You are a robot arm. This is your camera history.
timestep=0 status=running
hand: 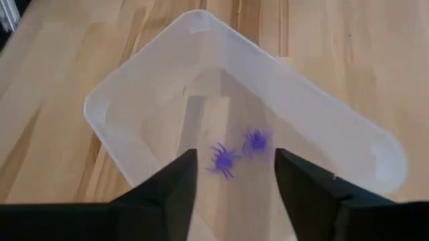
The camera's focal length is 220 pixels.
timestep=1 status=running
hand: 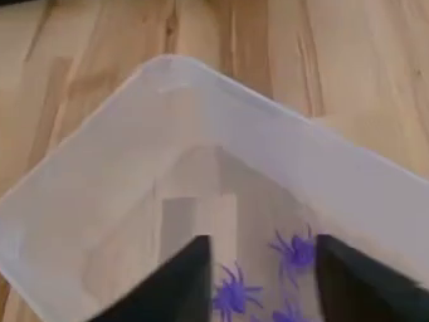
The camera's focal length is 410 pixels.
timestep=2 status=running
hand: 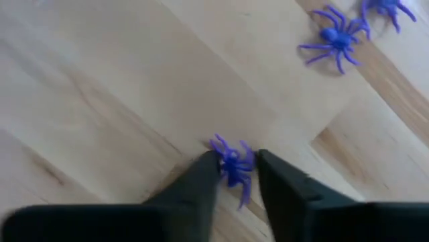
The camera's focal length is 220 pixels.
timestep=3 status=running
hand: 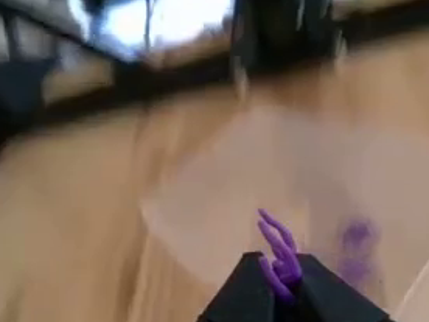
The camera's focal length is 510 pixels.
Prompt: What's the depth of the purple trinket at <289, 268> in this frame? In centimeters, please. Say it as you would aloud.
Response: nine centimetres

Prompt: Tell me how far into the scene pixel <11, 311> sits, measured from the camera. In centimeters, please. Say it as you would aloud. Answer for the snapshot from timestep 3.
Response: forty centimetres

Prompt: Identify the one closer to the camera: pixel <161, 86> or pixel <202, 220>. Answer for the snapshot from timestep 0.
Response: pixel <202, 220>

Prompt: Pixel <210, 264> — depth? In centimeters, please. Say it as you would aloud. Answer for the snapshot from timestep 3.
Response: thirty-six centimetres

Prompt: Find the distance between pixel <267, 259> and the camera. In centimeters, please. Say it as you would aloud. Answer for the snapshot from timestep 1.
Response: twenty-one centimetres

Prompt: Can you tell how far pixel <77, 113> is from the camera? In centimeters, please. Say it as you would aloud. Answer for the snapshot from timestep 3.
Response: sixty-two centimetres

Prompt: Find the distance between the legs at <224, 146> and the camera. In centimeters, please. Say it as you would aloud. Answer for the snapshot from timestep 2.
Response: nine centimetres

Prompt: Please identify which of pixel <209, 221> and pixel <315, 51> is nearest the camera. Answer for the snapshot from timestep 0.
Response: pixel <209, 221>

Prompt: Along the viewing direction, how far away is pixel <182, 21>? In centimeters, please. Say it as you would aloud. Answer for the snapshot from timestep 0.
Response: eighteen centimetres

